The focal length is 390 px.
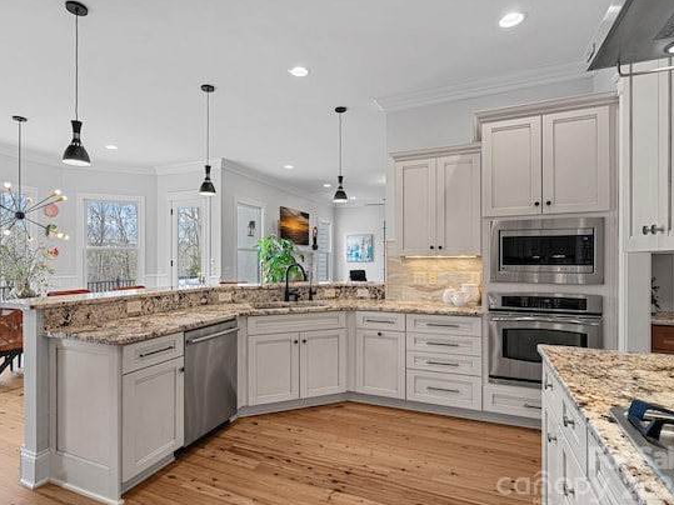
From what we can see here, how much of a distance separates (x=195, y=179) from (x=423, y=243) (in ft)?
14.7

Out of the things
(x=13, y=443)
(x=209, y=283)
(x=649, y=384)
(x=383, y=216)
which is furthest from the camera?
(x=383, y=216)

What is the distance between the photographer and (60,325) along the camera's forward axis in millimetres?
2266

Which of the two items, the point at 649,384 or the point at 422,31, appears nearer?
the point at 649,384

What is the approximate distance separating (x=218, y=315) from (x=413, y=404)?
1.85 meters

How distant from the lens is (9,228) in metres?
5.07

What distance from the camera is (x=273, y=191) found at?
7.90m

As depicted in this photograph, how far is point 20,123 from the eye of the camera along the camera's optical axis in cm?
440

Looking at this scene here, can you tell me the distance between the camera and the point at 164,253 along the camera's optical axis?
671 cm

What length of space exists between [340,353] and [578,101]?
2.70 metres

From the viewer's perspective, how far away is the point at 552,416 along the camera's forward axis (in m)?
1.58

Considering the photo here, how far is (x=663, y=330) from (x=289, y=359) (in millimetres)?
2750

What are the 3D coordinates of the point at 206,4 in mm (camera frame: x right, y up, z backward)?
(-827, 1571, -2409)

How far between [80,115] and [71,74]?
1103 millimetres

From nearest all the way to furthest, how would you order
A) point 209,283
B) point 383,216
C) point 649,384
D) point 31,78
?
point 649,384
point 31,78
point 209,283
point 383,216

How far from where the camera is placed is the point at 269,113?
14.1ft

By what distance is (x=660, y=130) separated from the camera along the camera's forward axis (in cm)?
143

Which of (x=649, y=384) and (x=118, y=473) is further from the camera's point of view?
(x=118, y=473)

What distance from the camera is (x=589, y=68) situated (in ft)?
3.68

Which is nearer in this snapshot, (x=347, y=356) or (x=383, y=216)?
(x=347, y=356)

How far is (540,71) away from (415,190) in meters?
1.45

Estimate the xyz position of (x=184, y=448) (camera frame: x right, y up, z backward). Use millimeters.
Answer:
(-1061, -1357, -2622)

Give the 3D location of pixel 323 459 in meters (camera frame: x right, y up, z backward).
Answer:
(-0.10, -1.37, -2.54)
